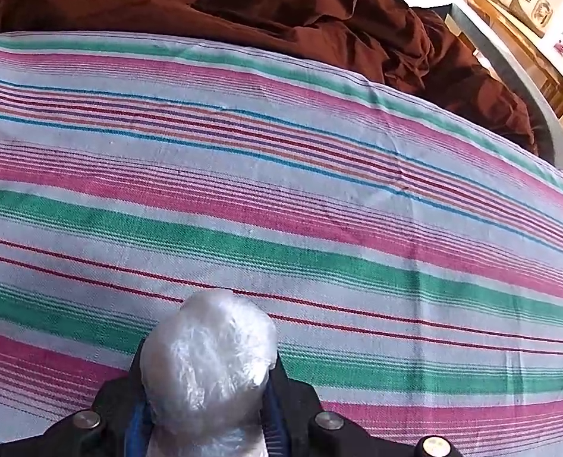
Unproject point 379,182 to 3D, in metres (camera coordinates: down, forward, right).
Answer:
(-0.025, 0.194, 0.054)

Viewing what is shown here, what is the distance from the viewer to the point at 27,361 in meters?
0.099

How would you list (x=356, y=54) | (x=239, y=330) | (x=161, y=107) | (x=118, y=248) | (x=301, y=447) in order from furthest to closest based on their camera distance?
(x=356, y=54) → (x=161, y=107) → (x=118, y=248) → (x=239, y=330) → (x=301, y=447)

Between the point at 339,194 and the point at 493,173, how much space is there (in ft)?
0.478

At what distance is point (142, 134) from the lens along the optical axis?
16.8 centimetres

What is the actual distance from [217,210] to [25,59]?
180mm

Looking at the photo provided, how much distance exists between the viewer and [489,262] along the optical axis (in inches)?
7.52

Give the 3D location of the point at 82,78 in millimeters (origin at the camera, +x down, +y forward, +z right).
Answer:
(-93, 181, -113)

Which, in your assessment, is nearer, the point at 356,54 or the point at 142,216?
the point at 142,216

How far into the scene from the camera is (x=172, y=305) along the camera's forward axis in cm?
12.8

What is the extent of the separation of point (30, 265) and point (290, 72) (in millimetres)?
195

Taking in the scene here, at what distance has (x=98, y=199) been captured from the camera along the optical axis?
0.142 metres

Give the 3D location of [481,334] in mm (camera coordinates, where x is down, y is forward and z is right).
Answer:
(51, 163, 106)

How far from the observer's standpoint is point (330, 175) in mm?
187

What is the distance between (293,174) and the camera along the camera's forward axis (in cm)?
18.0

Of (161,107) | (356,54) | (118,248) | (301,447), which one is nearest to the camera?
(301,447)

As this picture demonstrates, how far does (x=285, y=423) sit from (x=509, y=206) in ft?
0.752

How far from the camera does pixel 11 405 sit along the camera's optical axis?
8.8cm

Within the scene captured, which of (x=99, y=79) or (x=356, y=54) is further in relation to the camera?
(x=356, y=54)

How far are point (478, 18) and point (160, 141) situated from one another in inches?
29.83

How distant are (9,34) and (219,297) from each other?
27.7 cm

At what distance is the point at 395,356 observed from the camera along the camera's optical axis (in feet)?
0.471

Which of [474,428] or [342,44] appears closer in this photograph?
[474,428]
